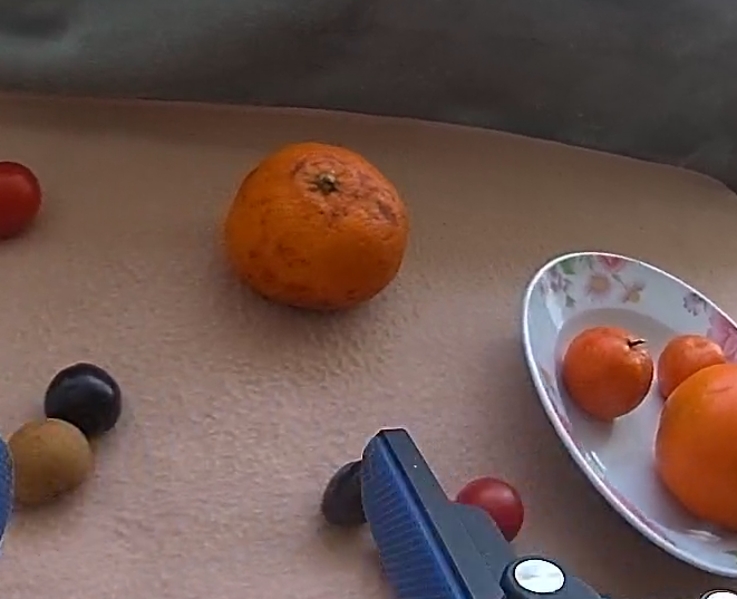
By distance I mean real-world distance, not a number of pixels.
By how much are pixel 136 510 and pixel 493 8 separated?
313 millimetres

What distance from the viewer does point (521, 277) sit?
0.358 meters

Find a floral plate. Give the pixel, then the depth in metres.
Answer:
(559, 305), 0.311 metres

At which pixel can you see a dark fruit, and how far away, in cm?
[85, 396], 19.8 cm

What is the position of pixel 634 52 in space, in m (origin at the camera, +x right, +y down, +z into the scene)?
(0.192, -0.161, 0.427)

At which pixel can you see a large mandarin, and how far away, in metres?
[316, 226], 0.250 metres

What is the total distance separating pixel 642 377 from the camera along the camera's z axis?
10.90 inches

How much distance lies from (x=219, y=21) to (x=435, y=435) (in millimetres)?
212

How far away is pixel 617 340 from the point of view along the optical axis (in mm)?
282

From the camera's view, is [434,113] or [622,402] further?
[434,113]

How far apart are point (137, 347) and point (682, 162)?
48.2cm

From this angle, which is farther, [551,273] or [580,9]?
[580,9]

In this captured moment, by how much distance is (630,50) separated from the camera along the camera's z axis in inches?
16.72

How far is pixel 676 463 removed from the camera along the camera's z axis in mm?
256

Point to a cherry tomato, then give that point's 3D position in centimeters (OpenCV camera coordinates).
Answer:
(1, 199), at (-14.1, -3.9, 23.7)

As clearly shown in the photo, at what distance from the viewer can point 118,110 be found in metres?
0.324

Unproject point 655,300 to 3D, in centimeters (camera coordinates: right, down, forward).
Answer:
(15.5, 0.2, 34.5)

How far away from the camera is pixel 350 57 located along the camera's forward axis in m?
0.347

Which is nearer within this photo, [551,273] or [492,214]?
[551,273]

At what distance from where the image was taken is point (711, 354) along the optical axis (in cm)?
30.3
